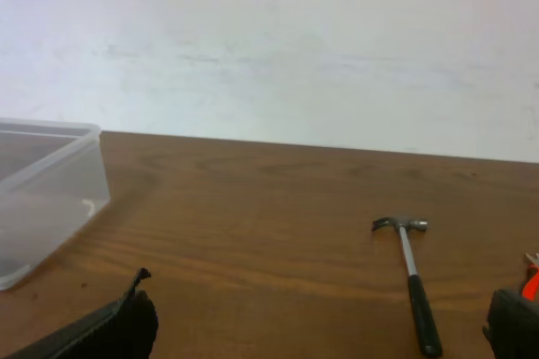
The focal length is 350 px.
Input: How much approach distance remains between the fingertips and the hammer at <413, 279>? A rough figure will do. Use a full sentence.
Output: In the gripper's forward direction, the gap from the tips to the hammer at <413, 279> measures 20 cm.
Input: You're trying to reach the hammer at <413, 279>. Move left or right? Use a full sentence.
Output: For alignment with the hammer at <413, 279>, the direction of travel is right.
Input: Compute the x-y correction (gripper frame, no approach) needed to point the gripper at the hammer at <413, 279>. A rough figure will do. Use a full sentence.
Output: To center the hammer at <413, 279> on the tool axis, the gripper moves 9 cm to the right and 15 cm down.
